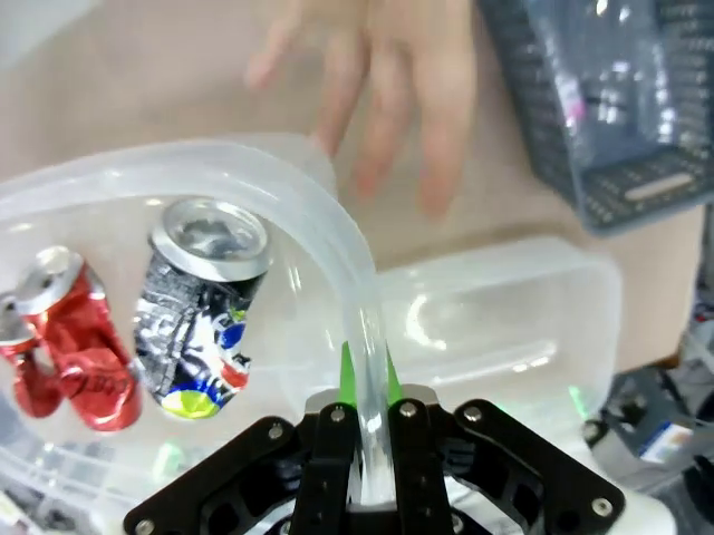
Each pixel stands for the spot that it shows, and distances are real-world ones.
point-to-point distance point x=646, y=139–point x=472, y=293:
10.4 in
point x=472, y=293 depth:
16.9 in
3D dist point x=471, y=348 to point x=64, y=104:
21.8 in
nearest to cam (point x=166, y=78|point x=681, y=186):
point x=681, y=186
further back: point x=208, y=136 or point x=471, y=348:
point x=471, y=348
